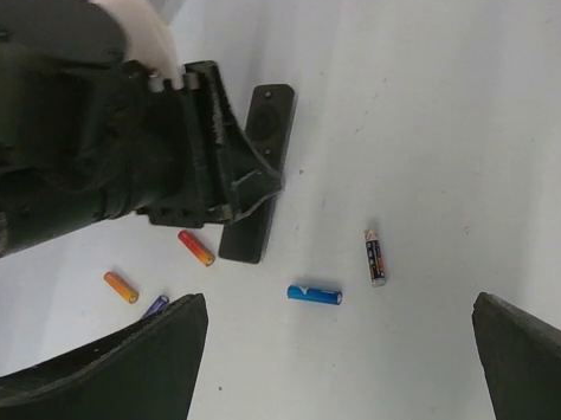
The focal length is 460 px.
Query: How far does the camera sit from the blue battery at (296, 292)? Tell me briefly.
Result: It's roughly 0.355 m from the lens.
Query: Left or right: where is the blue battery at (296, 292) relative to the jaws? Tell me briefly.
Result: Going by the photo, left.
